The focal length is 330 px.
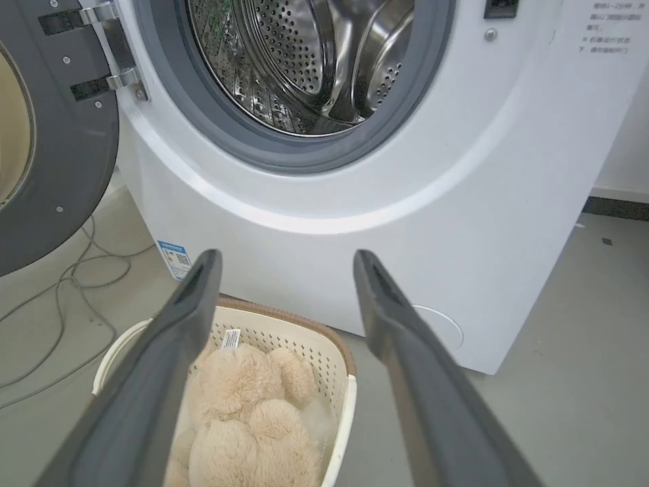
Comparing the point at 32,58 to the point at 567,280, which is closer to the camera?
the point at 32,58

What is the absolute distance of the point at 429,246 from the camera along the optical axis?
394mm

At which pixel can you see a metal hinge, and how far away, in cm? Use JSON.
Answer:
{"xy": [122, 80], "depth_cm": 38.9}

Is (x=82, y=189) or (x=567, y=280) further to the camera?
(x=567, y=280)

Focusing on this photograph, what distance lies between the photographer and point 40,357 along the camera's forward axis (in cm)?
57.8

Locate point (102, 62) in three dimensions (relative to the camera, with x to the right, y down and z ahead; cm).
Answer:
(-26.4, -21.7, 36.0)

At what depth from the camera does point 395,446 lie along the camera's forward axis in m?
0.462

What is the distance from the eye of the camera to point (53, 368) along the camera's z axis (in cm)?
55.9

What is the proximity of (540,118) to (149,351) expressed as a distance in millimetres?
319

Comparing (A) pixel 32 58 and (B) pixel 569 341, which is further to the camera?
(B) pixel 569 341

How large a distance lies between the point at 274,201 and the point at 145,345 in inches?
15.49

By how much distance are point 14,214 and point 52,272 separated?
49.4 centimetres

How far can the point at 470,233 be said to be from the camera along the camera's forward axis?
0.365 m

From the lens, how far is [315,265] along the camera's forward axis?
1.584ft

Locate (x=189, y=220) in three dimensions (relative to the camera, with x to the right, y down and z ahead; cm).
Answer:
(-22.1, -3.9, 52.5)

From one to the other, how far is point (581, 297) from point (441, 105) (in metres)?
0.531

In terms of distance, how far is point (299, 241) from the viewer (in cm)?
46.2

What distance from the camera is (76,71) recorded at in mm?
346
